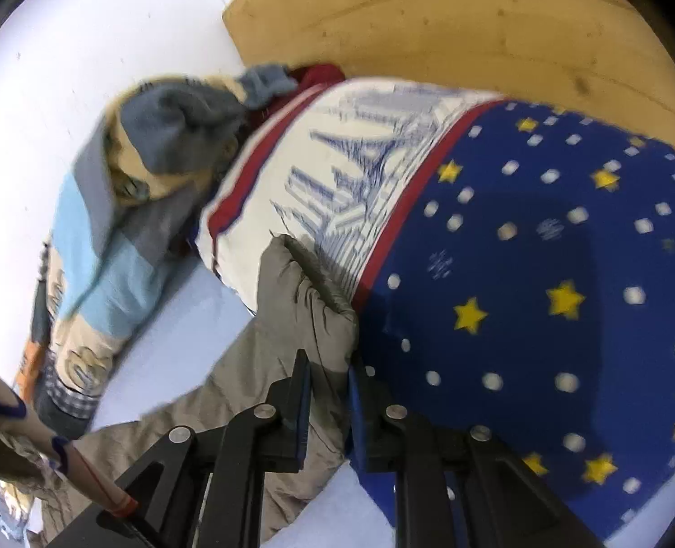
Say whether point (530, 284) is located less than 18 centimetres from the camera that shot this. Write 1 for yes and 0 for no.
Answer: 1
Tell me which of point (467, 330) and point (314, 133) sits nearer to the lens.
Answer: point (467, 330)
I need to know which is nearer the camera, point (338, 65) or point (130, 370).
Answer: point (130, 370)
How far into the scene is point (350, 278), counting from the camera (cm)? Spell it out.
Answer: sixteen centimetres
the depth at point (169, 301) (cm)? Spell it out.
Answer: thirty-four centimetres
